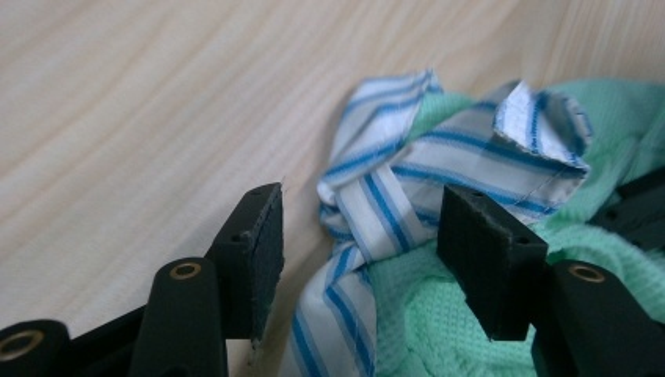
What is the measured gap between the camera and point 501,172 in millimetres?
116

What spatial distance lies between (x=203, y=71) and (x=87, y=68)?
1.74 inches

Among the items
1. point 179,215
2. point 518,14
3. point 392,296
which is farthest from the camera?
point 518,14

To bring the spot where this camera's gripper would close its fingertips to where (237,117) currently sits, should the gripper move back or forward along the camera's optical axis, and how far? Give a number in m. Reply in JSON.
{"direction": "forward", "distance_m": 0.022}

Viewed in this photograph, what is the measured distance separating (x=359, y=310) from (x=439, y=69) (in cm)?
11.5

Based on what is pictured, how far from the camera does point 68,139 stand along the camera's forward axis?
0.123 metres

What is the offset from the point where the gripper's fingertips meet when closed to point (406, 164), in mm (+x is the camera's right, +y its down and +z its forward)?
(17, -16, 7)

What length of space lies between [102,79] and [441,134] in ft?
0.429

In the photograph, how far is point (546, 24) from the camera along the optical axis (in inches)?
7.03

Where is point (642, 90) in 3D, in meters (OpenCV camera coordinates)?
(0.140, -0.045, 0.153)

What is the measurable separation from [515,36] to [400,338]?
0.523 ft

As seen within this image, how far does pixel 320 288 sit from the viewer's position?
0.104 m

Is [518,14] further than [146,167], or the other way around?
[518,14]

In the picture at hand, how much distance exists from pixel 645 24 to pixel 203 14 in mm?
235

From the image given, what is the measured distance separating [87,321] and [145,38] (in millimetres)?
110

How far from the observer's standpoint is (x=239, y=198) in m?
0.124

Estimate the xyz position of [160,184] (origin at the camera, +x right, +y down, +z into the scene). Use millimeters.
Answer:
(-62, -2, 122)

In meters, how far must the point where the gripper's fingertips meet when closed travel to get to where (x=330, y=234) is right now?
0.017

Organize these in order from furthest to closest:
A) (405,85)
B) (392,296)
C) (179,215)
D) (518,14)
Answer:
1. (518,14)
2. (405,85)
3. (179,215)
4. (392,296)

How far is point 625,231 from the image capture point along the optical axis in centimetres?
13.2

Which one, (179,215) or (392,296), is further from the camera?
(179,215)

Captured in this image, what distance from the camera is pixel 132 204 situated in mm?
118

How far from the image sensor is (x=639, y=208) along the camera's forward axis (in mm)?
131

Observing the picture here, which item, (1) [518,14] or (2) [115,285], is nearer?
(2) [115,285]

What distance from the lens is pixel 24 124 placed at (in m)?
0.122

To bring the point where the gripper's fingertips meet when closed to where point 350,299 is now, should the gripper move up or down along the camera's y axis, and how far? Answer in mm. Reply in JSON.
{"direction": "down", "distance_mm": 26}

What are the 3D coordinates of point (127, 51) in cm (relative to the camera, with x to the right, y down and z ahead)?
(-8.4, -5.6, 13.9)
